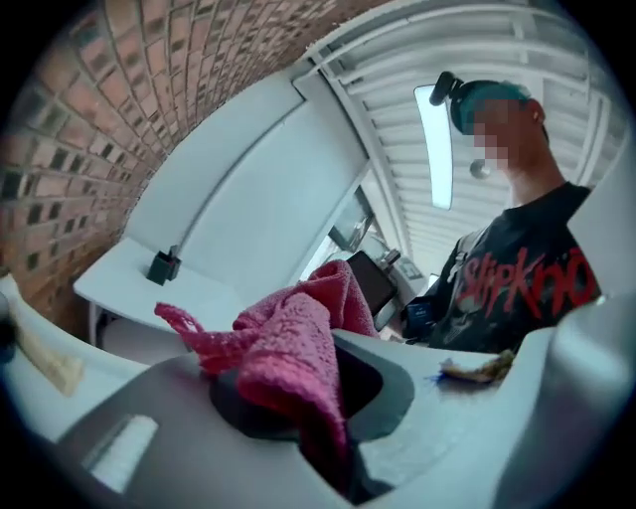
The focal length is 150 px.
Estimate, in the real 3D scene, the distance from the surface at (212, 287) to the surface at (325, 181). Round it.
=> 4 feet
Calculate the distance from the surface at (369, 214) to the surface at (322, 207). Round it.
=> 4 feet
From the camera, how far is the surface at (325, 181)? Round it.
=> 4 feet
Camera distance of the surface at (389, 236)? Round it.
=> 10 feet
